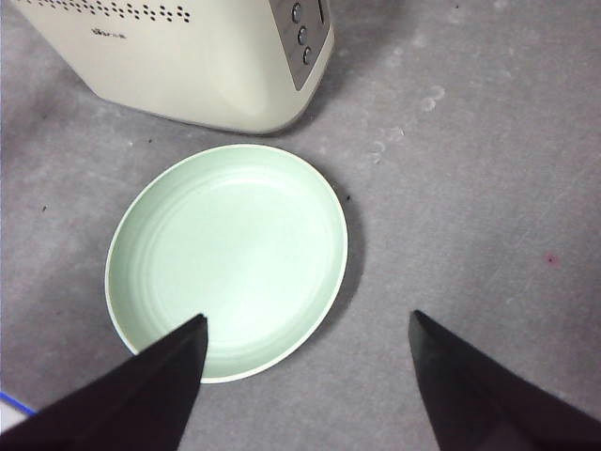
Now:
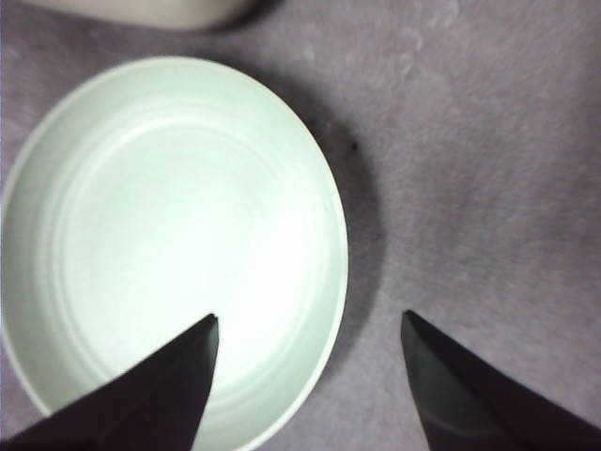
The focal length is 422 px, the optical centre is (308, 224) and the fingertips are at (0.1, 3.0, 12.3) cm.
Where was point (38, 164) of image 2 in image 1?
[146, 204]
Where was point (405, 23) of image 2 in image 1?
[375, 139]
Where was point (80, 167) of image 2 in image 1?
[174, 206]
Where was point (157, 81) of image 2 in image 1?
[236, 155]
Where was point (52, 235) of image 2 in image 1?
[146, 246]
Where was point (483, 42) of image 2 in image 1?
[416, 148]
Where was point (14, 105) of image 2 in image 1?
[125, 172]
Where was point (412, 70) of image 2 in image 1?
[380, 161]
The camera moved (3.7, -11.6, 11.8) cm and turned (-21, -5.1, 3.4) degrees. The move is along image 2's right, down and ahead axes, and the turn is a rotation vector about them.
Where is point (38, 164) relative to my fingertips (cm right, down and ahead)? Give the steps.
In image 1: (146, 204)
Lens distortion: small
Corrected for the turn = (146, 204) rotated by (21, 5.1, -3.4) degrees = (171, 52)
Disparity in x = 171 − 38 = 133 px
Pixels from centre = 171 − 308 = -137 px
Depth = (focal length × move right − pixels from centre × move ahead) ÷ disparity = (422 × 3.7 − (-137) × 11.8) ÷ 133 = (1561.4 − (-1616.6)) ÷ 133 = 3178 ÷ 133 = 23.9 cm
Right of the camera ≈ -15.1 cm
Down from the camera ≈ -3.3 cm
Offset = (right, down, depth) − fingertips = (-15.1, -3.3, 23.9) − (0.1, 3.0, 12.3) = (-15.2, -6.3, 11.6) cm
Is that point where the fingertips would close? no
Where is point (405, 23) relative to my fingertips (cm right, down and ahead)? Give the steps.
In image 1: (375, 139)
Lens distortion: small
Corrected for the turn = (375, 139) rotated by (21, 5.1, -3.4) degrees = (418, -54)
Disparity in y = -54 − 23 = -77 px
Pixels from centre = -54 − 224 = -278 px
Depth = (focal length × move down − pixels from centre × move ahead) ÷ disparity = (422 × (-11.6) − (-278) × 11.8) ÷ (-77) = (-4895.2 − (-3280.4)) ÷ (-77) = -1614.8 ÷ (-77) = 21.0 cm
Right of the camera = (x − centre x) × depth ÷ focal length = (405 − 308) × 21.0 ÷ 422 = 4.8 cm
Down from the camera = (y − centre y) × depth ÷ focal length = (23 − 224) × 21.0 ÷ 422 = -10.0 cm
Offset = (right, down, depth) − fingertips = (4.8, -10.0, 21.0) − (0.1, 3.0, 12.3) = (4.7, -13.0, 8.7) cm
Is that point where the fingertips would close? no
